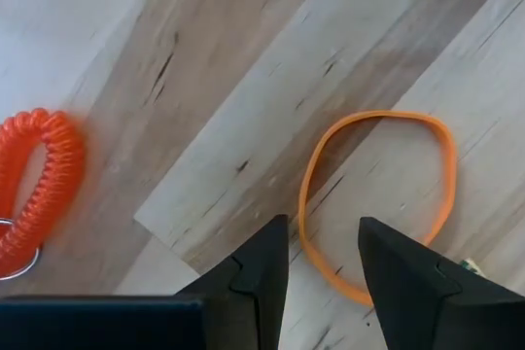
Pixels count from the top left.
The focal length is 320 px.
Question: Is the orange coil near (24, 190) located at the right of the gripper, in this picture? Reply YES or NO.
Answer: NO

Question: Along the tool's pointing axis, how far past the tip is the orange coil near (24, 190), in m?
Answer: 0.005

